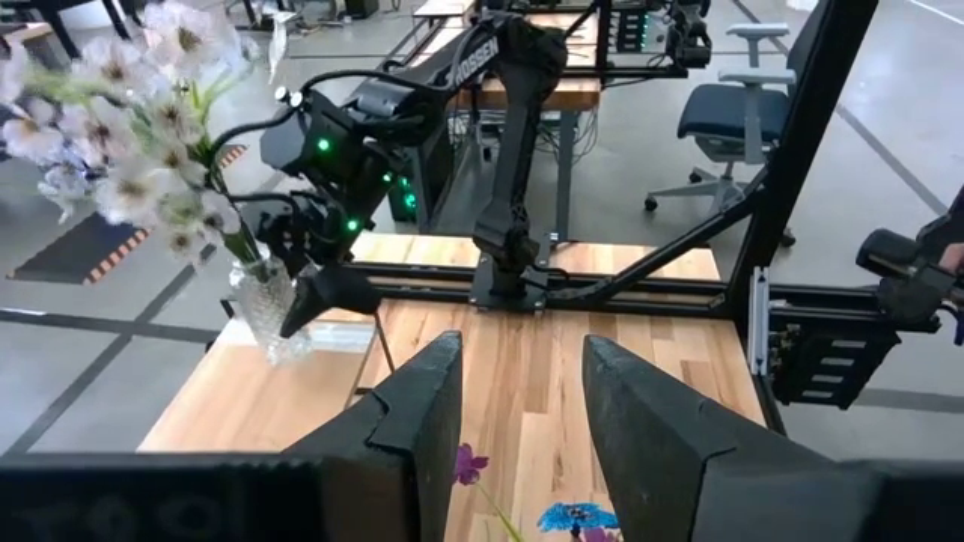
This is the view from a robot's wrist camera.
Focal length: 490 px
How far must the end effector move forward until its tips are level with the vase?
About 35.0 centimeters.

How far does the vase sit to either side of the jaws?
Probably 23.1 centimeters left.

